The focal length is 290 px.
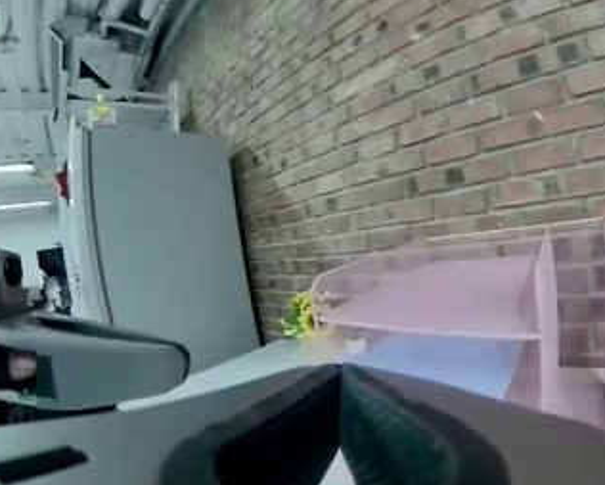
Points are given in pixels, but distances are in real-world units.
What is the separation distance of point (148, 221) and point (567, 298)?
1087 mm

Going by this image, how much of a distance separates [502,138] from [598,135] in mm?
175

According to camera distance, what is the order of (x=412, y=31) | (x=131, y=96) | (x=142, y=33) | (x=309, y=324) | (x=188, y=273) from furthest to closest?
(x=142, y=33)
(x=131, y=96)
(x=188, y=273)
(x=309, y=324)
(x=412, y=31)

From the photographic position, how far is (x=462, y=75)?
481mm

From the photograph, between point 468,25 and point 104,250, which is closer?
point 468,25

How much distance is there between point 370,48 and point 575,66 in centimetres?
47.1

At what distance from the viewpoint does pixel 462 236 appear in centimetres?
54.5

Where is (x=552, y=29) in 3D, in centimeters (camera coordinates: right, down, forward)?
(44.2, -38.6, 33.0)

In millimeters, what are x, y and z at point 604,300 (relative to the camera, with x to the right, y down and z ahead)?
(517, 110, 344)

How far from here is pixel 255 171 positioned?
3.507 feet

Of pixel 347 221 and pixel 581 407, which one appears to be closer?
pixel 581 407

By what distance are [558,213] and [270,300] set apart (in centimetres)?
96.5

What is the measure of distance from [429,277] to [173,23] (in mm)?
2256

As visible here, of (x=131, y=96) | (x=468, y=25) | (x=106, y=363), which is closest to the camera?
(x=106, y=363)

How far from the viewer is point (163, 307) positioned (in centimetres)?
88.5

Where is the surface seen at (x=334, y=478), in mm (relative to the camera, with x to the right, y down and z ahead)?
(35, 328, 343)

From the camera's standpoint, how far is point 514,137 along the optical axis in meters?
0.433

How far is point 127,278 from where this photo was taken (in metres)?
0.821

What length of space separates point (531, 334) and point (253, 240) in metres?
1.055

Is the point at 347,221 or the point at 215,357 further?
the point at 215,357

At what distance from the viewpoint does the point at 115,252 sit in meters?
0.805

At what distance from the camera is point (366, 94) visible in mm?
662

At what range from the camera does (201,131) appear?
4.583 feet
